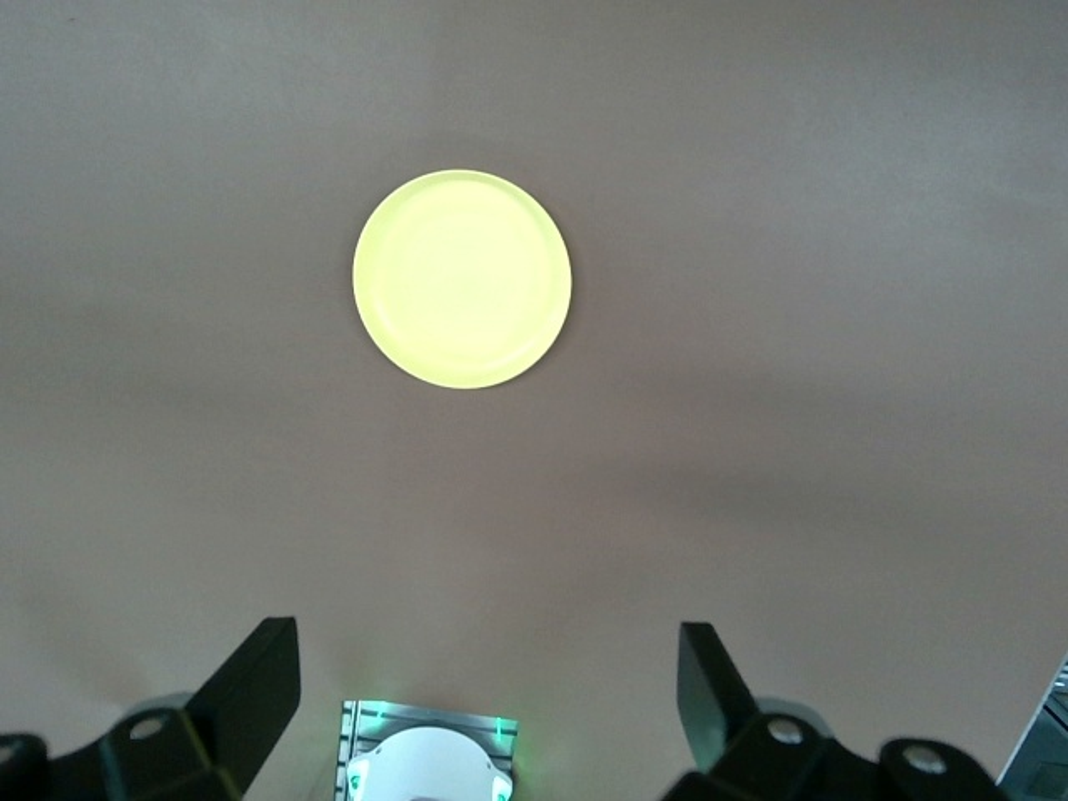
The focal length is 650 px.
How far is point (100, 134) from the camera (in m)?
0.525
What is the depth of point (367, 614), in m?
0.673
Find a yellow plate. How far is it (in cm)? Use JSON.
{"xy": [461, 267], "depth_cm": 56.1}
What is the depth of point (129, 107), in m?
0.519
